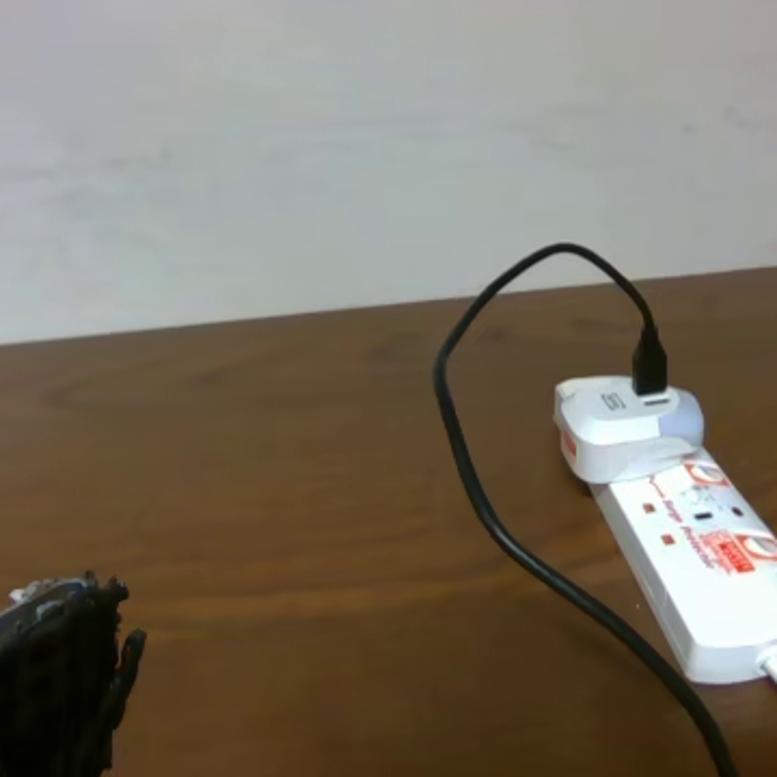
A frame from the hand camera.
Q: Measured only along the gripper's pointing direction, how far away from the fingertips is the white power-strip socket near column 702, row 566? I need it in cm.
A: Approximately 17.3 centimeters
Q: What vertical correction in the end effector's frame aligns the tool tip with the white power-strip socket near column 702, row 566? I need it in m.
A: Down: 0.127 meters
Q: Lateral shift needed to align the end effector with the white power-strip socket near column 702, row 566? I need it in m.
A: Right: 0.109 meters
